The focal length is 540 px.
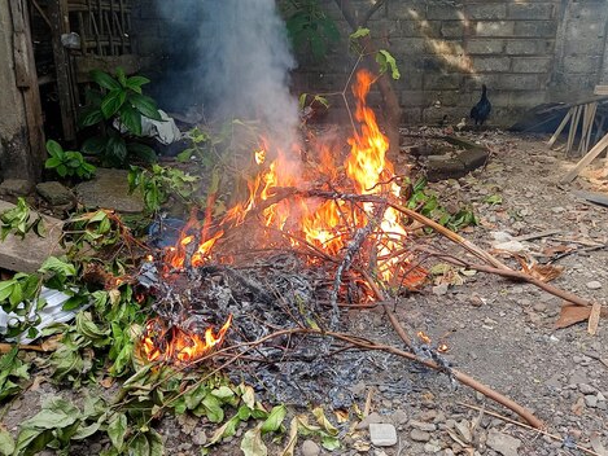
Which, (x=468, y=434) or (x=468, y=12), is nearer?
(x=468, y=434)

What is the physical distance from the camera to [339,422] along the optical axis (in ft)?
10.0

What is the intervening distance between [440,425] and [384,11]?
8.13 meters

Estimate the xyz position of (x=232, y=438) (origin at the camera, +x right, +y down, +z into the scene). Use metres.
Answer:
(-0.39, 1.15, 2.95)

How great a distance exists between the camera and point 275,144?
5.79 meters

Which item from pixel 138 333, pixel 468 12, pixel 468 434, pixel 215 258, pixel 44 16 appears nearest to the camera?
pixel 468 434

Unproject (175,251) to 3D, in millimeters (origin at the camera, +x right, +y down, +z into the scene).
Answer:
(-1006, 189, 4256)

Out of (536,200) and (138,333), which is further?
(536,200)

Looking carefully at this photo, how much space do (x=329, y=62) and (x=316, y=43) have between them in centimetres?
139

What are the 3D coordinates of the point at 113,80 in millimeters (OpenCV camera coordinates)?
(-2266, -1751, 6472)

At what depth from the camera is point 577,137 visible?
888cm

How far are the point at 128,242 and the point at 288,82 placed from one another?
572cm

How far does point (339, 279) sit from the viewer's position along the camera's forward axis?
3922mm

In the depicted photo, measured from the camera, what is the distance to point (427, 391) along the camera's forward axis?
3259mm

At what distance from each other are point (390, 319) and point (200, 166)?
166 inches

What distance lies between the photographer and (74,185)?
20.7 ft

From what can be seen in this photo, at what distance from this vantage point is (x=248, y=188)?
4926mm

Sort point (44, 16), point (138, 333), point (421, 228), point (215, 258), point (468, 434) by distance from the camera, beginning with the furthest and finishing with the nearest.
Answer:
point (44, 16)
point (421, 228)
point (215, 258)
point (138, 333)
point (468, 434)

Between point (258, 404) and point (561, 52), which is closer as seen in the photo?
point (258, 404)

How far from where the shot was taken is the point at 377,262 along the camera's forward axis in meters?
4.50

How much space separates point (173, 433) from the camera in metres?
3.00

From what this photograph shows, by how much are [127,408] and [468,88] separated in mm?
8848

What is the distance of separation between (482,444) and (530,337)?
1.22 meters
